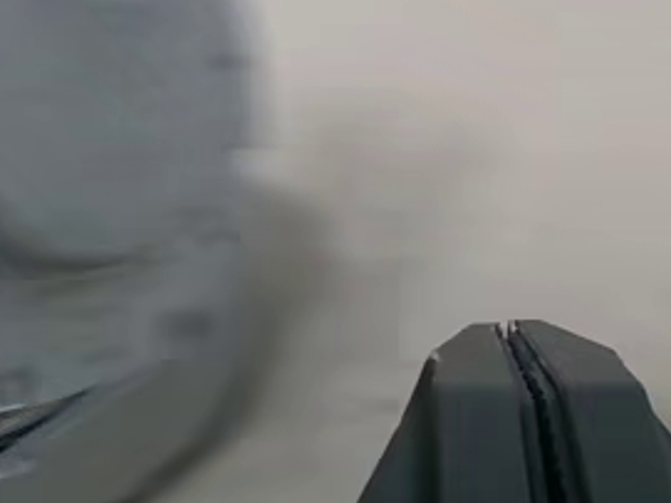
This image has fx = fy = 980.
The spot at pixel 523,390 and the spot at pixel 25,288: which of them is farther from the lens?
The spot at pixel 25,288.
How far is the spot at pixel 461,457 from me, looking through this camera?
About 69 mm.
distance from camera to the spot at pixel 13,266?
About 130 mm.
